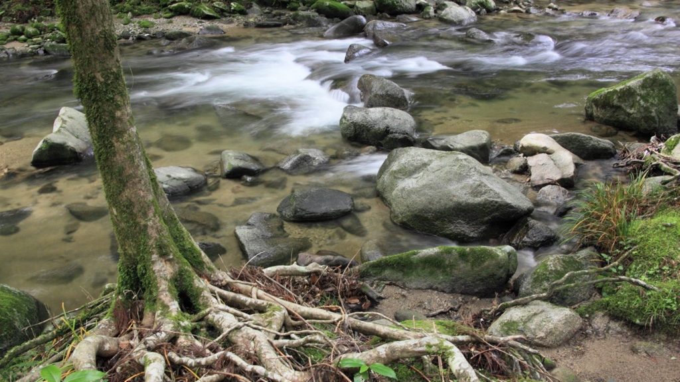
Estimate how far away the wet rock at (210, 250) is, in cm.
594.9
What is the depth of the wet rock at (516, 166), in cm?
763.3
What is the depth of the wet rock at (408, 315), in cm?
446.5
